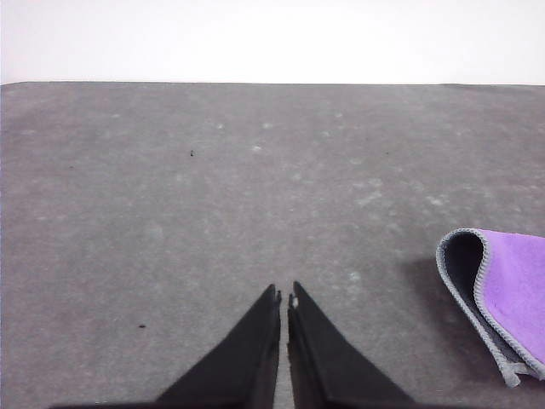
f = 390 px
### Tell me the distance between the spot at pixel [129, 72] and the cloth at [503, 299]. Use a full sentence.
The distance from the spot at pixel [129, 72] to the cloth at [503, 299] is 650 mm.

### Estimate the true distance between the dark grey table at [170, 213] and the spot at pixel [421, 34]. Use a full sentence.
From the dark grey table at [170, 213] to the spot at pixel [421, 34] it is 557 mm.

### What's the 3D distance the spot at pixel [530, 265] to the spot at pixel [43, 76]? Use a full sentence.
In the real scene, the spot at pixel [530, 265] and the spot at pixel [43, 76] are separated by 747 mm, point to point.

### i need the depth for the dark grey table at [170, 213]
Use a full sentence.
The distance from the camera to the dark grey table at [170, 213] comes out to 357 mm.

